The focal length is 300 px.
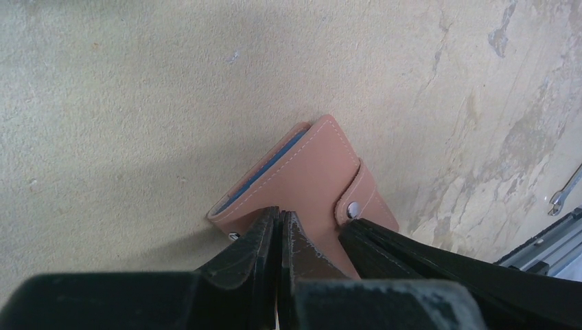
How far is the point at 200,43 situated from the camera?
5.00 inches

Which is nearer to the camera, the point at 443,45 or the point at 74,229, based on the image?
the point at 74,229

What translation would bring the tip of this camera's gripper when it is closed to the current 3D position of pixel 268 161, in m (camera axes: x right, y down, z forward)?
(-0.007, -0.028, 0.007)

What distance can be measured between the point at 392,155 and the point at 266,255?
147mm

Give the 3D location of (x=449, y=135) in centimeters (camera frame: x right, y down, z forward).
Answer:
(12.6, -2.6, 24.0)

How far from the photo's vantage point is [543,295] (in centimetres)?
9.3

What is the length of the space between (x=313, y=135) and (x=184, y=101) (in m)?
0.06

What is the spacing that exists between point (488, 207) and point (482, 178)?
0.04 m

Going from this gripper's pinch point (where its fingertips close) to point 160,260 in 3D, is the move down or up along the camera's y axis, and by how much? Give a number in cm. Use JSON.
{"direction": "down", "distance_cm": 2.0}

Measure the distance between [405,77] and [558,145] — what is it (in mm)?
310

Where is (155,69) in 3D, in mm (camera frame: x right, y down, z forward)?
(-58, -40, 120)

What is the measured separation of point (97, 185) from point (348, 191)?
0.12 m

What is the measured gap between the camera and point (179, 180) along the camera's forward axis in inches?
5.37

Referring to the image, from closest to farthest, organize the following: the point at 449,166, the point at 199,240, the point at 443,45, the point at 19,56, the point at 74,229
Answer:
the point at 19,56
the point at 74,229
the point at 199,240
the point at 443,45
the point at 449,166

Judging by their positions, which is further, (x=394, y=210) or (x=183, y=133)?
(x=394, y=210)

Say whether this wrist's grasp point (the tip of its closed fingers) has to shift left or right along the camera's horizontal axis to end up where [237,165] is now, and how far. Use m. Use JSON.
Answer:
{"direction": "left", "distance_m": 0.021}

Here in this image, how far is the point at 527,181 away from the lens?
343 millimetres

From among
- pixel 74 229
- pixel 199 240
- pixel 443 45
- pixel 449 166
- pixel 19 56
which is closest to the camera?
pixel 19 56

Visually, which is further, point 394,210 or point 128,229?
point 394,210

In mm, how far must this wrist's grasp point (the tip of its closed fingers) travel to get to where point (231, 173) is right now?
32

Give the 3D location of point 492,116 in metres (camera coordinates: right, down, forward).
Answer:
(0.180, -0.047, 0.268)

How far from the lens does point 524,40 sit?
10.41 inches

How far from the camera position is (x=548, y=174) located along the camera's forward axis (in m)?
0.37

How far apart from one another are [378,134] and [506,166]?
19.9 centimetres

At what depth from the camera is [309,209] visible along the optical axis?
0.16m

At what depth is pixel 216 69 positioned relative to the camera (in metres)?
0.13

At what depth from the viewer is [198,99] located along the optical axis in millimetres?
132
